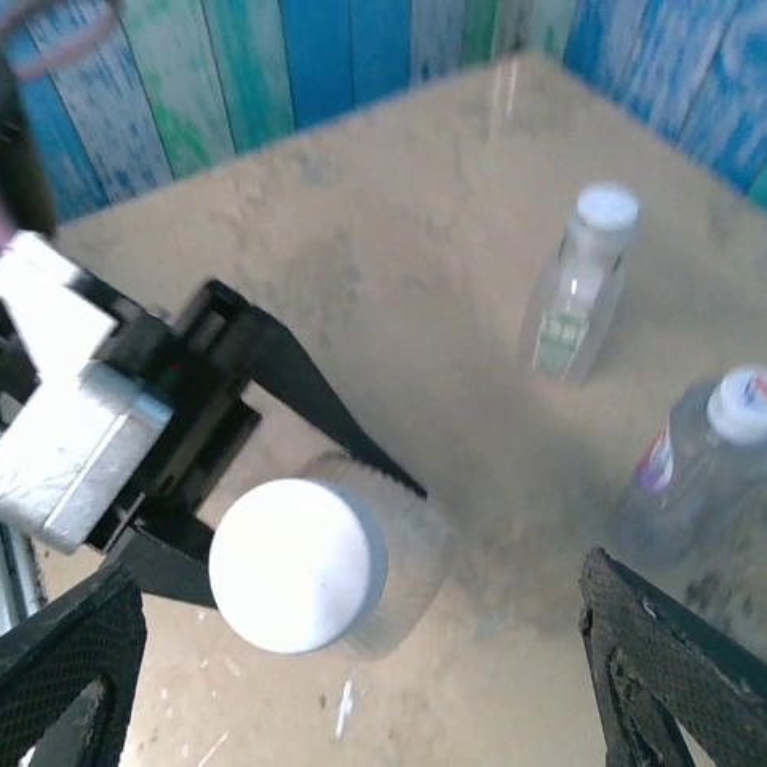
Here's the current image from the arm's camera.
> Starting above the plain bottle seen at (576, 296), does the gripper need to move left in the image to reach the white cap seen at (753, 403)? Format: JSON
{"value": "no"}
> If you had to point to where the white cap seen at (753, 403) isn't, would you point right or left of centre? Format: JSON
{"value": "left"}
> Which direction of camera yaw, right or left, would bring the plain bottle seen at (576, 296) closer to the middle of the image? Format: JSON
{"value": "right"}
